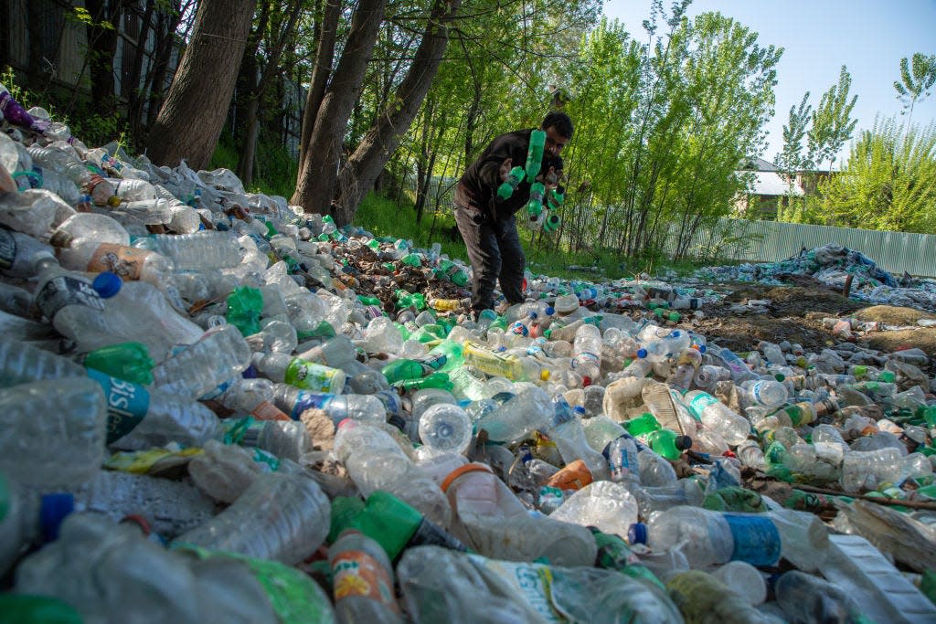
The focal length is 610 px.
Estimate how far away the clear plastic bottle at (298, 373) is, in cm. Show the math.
Opposite edges: (252, 361), (345, 385)
Actual size ~ 39.9 cm
Apparent size = sqrt((345 - 252)**2 + (385 - 361)**2) = 96 px
Distance = focal length * actual size / apparent size = 610 * 39.9 / 96 = 253.5 cm
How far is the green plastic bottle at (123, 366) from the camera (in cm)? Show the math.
Opposite edges: (83, 358), (153, 377)
Actual size ~ 20.2 cm
Apparent size = sqrt((153 - 83)**2 + (377 - 358)**2) = 73 px
Distance = focal length * actual size / apparent size = 610 * 20.2 / 73 = 168.8 cm
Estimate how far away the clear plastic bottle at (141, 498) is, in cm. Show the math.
Opposite edges: (88, 481), (208, 519)
Actual size ~ 26.6 cm
Apparent size = sqrt((208 - 88)**2 + (519 - 481)**2) = 126 px
Distance = focal length * actual size / apparent size = 610 * 26.6 / 126 = 128.8 cm
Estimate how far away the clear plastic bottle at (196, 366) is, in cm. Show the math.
Opposite edges: (156, 388), (239, 331)
Actual size ~ 35.7 cm
Apparent size = sqrt((239 - 156)**2 + (388 - 331)**2) = 101 px
Distance = focal length * actual size / apparent size = 610 * 35.7 / 101 = 215.6 cm
